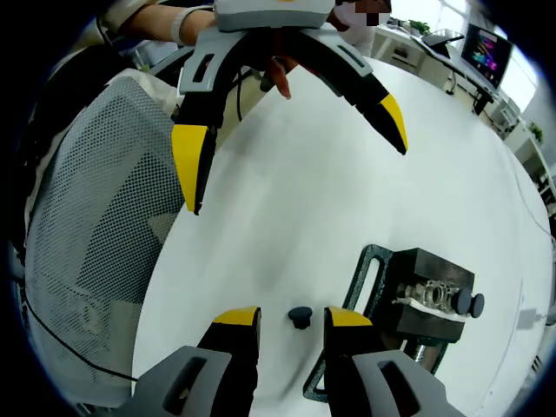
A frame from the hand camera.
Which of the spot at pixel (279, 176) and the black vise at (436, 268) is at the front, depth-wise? the black vise at (436, 268)
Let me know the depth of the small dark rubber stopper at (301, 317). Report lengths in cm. 12.3 centimeters
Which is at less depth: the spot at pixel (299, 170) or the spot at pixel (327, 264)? the spot at pixel (327, 264)
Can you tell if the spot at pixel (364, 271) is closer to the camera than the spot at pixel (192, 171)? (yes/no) no
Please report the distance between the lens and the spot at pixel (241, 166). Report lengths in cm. 18.5 centimeters
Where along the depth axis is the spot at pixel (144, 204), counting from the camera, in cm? 16.5 centimeters
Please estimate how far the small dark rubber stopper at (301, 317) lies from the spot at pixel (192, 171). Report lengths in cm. 12.0 centimeters
